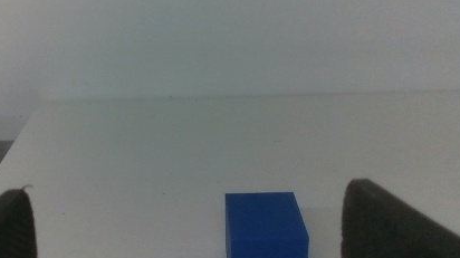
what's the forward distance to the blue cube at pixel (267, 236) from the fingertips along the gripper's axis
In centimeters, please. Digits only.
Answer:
16
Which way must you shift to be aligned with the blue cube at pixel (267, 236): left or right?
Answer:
right
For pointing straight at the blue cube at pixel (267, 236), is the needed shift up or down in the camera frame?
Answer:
down
